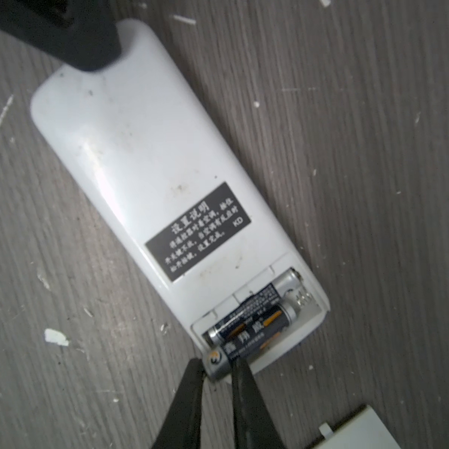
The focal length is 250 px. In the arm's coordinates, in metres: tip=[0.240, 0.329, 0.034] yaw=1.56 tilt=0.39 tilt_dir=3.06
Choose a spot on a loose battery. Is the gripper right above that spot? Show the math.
Loose battery: pixel (249, 338)
Spot straight below the gripper: (216, 340)
Offset right in the picture ≈ 0.012 m
Offset up in the picture ≈ 0.011 m
Picture right, in the arm's axes = (cos(yaw), sin(yaw)) = (cos(1.56), sin(1.56)) = (0.011, 1.000)
Picture up, in the arm's axes = (-sin(yaw), cos(yaw)) = (-1.000, 0.011)
Move = offset right × picture right + offset up × picture up = 0.012 × (0.011, 1.000) + 0.011 × (-1.000, 0.011) = (-0.011, 0.012) m
Goal = tip + move = (0.240, 0.329) + (-0.011, 0.012) = (0.229, 0.341) m
Distance to move = √((-0.011)² + 0.012²) = 0.016 m
Lined up (within 0.02 m)? 0.016 < 0.02, so yes
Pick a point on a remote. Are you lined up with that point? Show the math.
Remote: pixel (140, 155)
Spot straight below the gripper: (216, 340)
Offset right in the picture ≈ -0.028 m
Offset up in the picture ≈ 0.075 m
Picture right, in the arm's axes = (cos(yaw), sin(yaw)) = (cos(1.56), sin(1.56)) = (0.011, 1.000)
Picture up, in the arm's axes = (-sin(yaw), cos(yaw)) = (-1.000, 0.011)
Move = offset right × picture right + offset up × picture up = -0.028 × (0.011, 1.000) + 0.075 × (-1.000, 0.011) = (-0.075, -0.027) m
Goal = tip + move = (0.240, 0.329) + (-0.075, -0.027) = (0.165, 0.302) m
Distance to move = √((-0.075)² + (-0.027)²) = 0.080 m
Lined up (within 0.02 m)? 0.080 ≥ 0.02, so no
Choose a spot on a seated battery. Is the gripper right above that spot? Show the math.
Seated battery: pixel (260, 299)
Spot straight below the gripper: (216, 340)
Offset right in the picture ≈ 0.017 m
Offset up in the picture ≈ 0.024 m
Picture right, in the arm's axes = (cos(yaw), sin(yaw)) = (cos(1.56), sin(1.56)) = (0.011, 1.000)
Picture up, in the arm's axes = (-sin(yaw), cos(yaw)) = (-1.000, 0.011)
Move = offset right × picture right + offset up × picture up = 0.017 × (0.011, 1.000) + 0.024 × (-1.000, 0.011) = (-0.024, 0.017) m
Goal = tip + move = (0.240, 0.329) + (-0.024, 0.017) = (0.216, 0.346) m
Distance to move = √((-0.024)² + 0.017²) = 0.029 m
Lined up (within 0.02 m)? 0.029 ≥ 0.02, so no
